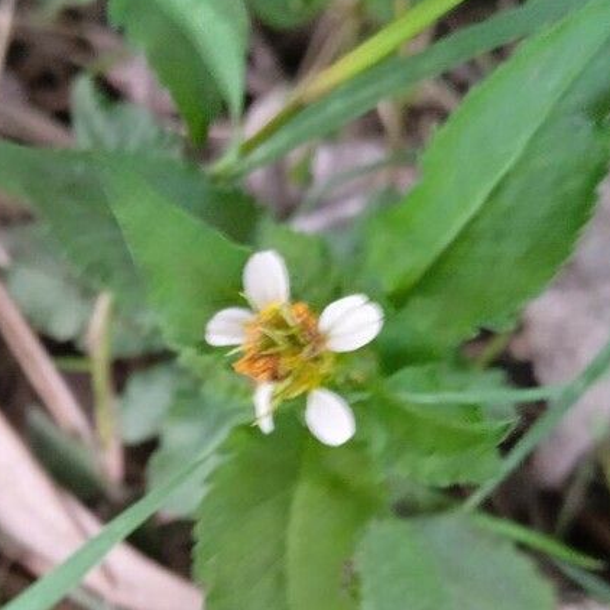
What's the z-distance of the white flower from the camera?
17 centimeters
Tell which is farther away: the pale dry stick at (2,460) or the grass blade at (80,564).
the pale dry stick
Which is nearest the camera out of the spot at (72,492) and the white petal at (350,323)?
the white petal at (350,323)
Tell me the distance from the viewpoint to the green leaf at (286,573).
17 centimeters
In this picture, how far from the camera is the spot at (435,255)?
17 centimeters
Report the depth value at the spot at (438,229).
17 centimeters
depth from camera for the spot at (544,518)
23 centimeters
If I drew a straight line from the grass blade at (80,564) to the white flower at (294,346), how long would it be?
3 centimeters
